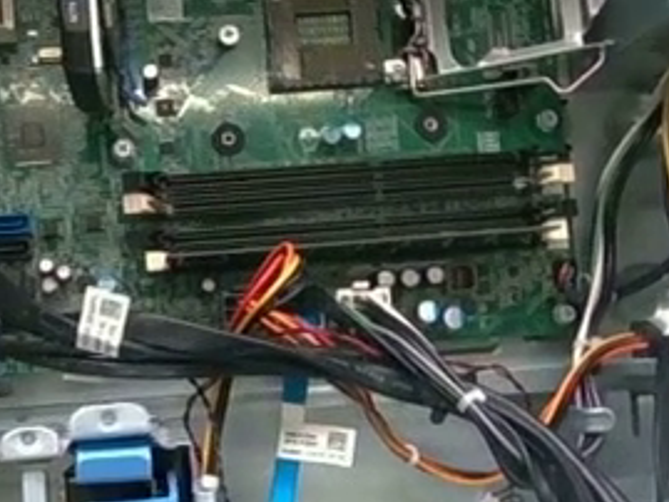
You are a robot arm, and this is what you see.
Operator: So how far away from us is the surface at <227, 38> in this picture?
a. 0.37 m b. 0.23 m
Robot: a
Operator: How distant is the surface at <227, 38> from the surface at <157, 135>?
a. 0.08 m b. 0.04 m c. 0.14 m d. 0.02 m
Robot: b
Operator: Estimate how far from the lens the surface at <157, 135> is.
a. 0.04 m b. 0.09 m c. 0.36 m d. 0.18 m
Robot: c
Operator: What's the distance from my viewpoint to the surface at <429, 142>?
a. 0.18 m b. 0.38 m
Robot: b
